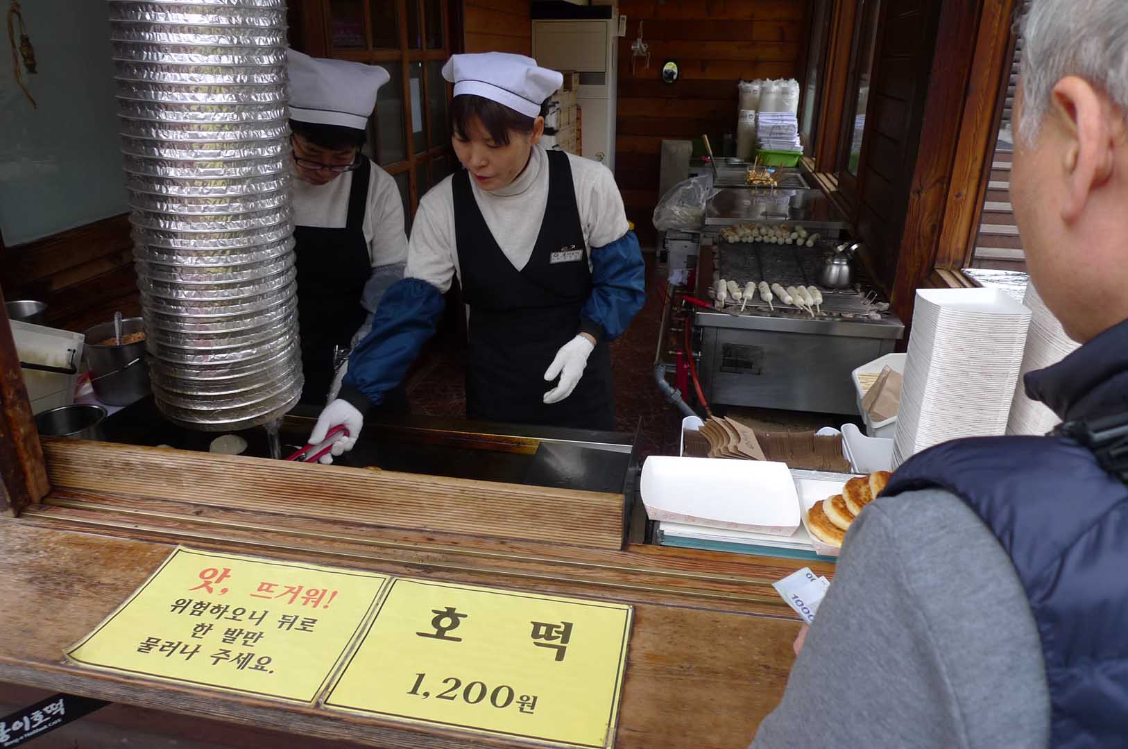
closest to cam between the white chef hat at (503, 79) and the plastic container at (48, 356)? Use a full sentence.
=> Of the two, the white chef hat at (503, 79) and the plastic container at (48, 356), the one nearest the camera is the plastic container.
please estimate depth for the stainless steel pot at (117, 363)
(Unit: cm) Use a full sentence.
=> The z-distance from the camera to the stainless steel pot at (117, 363) is 162.2 centimetres.
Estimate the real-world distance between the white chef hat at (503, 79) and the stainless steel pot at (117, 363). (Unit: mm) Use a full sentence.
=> The 3D distance between the white chef hat at (503, 79) and the stainless steel pot at (117, 363) comes to 883 millimetres.
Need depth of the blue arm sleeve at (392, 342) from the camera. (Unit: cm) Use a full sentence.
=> The estimated depth of the blue arm sleeve at (392, 342) from the camera is 182.3 centimetres.
